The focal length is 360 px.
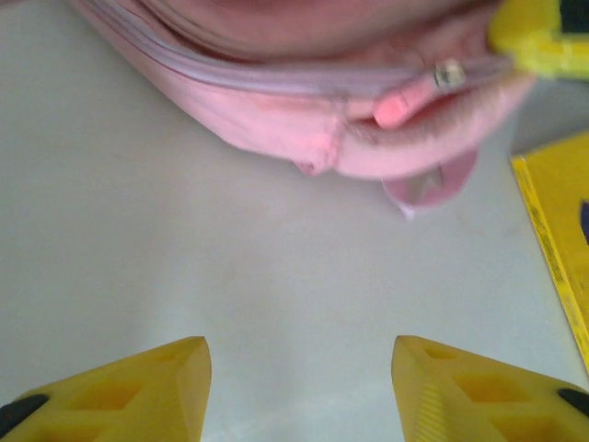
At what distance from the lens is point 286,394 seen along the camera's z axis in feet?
0.697

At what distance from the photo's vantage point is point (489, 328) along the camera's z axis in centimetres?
25.0

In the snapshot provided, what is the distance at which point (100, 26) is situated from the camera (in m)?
0.176

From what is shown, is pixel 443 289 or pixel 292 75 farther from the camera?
pixel 443 289

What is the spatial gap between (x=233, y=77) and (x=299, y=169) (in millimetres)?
78

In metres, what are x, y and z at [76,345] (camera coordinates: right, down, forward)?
(-0.115, 0.067, 0.189)

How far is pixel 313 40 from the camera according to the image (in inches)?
7.15

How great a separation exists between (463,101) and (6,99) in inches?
9.31

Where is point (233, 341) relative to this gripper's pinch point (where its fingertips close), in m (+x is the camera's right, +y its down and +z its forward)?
(-0.037, 0.036, 0.115)

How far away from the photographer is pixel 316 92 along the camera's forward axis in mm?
162

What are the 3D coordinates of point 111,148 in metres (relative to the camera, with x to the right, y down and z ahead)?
(-0.103, -0.039, 0.202)

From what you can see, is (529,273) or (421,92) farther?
(529,273)

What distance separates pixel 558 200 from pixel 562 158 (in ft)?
0.104

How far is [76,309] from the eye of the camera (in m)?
0.190

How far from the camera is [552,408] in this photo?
59mm

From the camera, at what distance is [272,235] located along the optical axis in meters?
0.219

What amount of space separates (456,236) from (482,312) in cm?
5.6

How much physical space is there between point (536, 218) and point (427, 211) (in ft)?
0.286

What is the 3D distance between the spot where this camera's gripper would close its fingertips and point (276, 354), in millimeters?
129

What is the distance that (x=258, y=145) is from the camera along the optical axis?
18.9cm

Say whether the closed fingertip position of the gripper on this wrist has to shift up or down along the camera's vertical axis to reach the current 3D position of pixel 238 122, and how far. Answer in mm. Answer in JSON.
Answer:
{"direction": "up", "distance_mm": 82}

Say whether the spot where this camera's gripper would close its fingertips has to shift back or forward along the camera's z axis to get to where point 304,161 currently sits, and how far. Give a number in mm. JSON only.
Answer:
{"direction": "forward", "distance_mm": 105}

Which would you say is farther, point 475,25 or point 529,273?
point 529,273

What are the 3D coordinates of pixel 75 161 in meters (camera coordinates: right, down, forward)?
(-0.120, -0.031, 0.196)

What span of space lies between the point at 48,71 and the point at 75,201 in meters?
0.074
